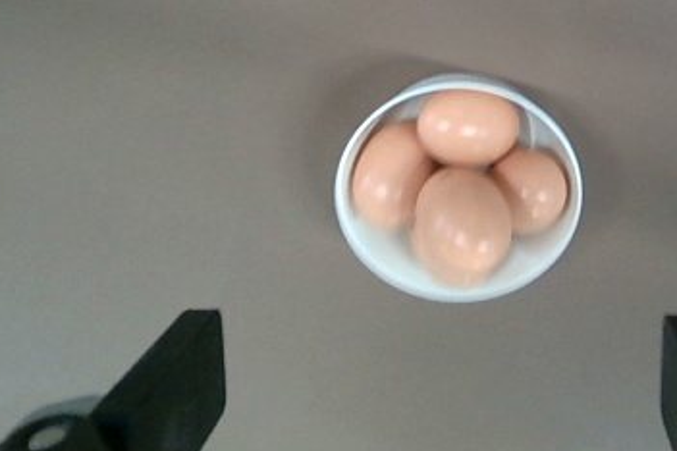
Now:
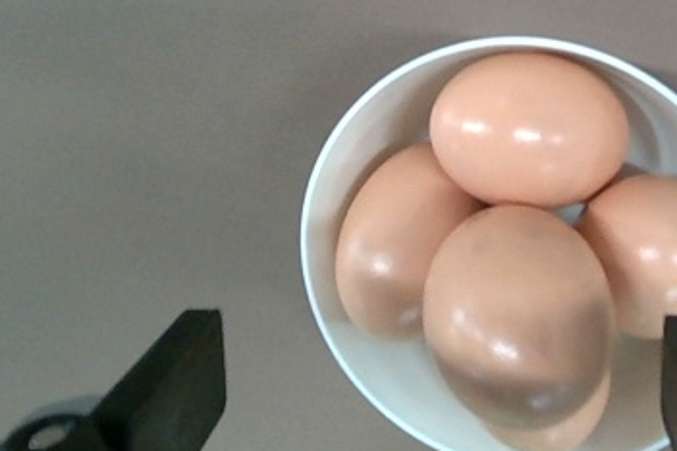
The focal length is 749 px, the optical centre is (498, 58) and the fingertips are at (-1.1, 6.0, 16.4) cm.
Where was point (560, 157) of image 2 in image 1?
[484, 142]
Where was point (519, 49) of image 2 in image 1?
[466, 84]
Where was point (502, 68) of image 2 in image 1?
[459, 96]
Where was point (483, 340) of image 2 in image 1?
[450, 237]
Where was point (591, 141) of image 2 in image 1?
[500, 134]
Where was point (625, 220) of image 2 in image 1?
[515, 176]
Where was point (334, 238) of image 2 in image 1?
[352, 171]
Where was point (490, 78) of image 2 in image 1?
[452, 101]
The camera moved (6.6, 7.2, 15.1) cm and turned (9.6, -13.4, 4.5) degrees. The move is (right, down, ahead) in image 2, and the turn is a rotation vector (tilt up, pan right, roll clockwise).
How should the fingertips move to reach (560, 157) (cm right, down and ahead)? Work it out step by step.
Match in image 1: (484, 142)
Lens distortion: small
Without the rotation = (484, 142) rotated by (-9.6, 13.4, -4.5) degrees = (677, 271)
Shift in x = 677 - 560 = 117 px
Pixels from centre = 677 - 498 = 179 px
Depth = (focal length * move right - pixels from centre * move ahead) / shift = (749 * 6.6 - 179 * 15.1) / 117 = (4943.4 - 2702.9) / 117 = 2240.5 / 117 = 19.1 cm
Right of the camera = (x - centre x) * depth / focal length = (560 - 498) * 19.1 / 749 = 1.6 cm
Down from the camera = (y - centre y) * depth / focal length = (157 - 58) * 19.1 / 749 = 2.5 cm
From the fingertips = (right, down, depth) - fingertips = (1.6, 2.5, 19.1) - (-1.1, 6.0, 16.4) = (2.7, -3.5, 2.7) cm
Is that point where the fingertips would close? no
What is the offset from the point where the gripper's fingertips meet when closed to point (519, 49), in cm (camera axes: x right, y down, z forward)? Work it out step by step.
Match in image 1: (466, 84)
Lens distortion: small
Without the rotation = (466, 84) rotated by (-9.6, 13.4, -4.5) degrees = (652, 209)
Shift in y = 209 - 49 = 160 px
Pixels from centre = 209 - 58 = 151 px
Depth = (focal length * move down - pixels from centre * move ahead) / shift = (749 * 7.2 - 151 * 15.1) / 160 = (5392.8 - 2280.1) / 160 = 3112.7 / 160 = 19.5 cm
Right of the camera = (x - centre x) * depth / focal length = (519 - 498) * 19.5 / 749 = 0.5 cm
Down from the camera = (y - centre y) * depth / focal length = (49 - 58) * 19.5 / 749 = -0.2 cm
From the fingertips = (right, down, depth) - fingertips = (0.5, -0.2, 19.5) - (-1.1, 6.0, 16.4) = (1.6, -6.2, 3.1) cm
Is that point where the fingertips would close? no
